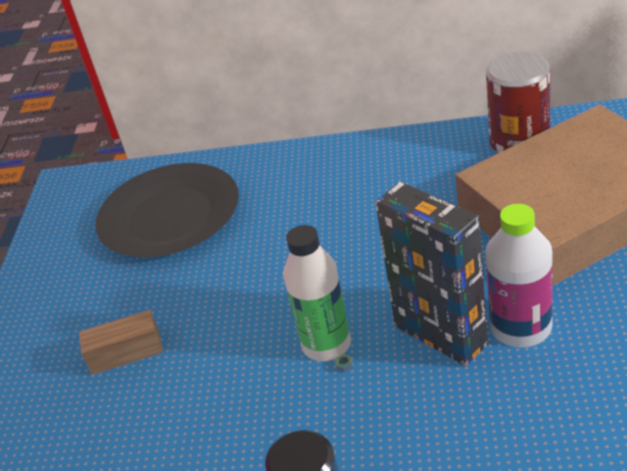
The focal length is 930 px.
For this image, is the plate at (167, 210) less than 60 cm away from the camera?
No
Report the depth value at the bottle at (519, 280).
Approximately 86.0 cm
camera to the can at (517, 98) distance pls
Approximately 108.5 cm
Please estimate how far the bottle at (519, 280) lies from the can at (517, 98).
Approximately 30.4 cm
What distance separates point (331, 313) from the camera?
Approximately 91.0 cm
